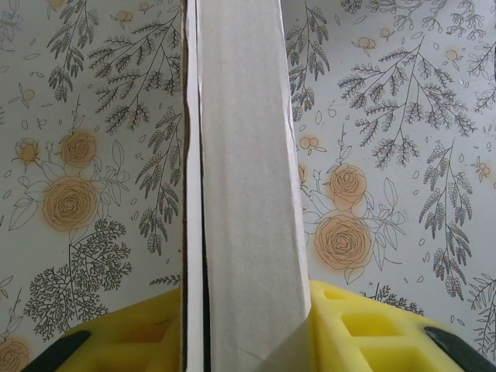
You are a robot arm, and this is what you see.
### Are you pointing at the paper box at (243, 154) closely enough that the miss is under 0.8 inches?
No

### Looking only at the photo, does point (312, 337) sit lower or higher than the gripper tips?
Lower

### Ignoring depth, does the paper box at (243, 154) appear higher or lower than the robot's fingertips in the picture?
Higher

